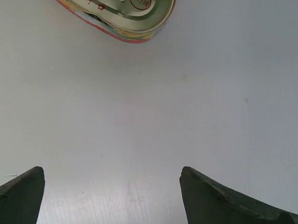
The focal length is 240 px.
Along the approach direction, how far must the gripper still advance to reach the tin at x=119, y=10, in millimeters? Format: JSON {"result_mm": 137}
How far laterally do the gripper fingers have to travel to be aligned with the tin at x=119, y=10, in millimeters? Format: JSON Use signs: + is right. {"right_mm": 7}
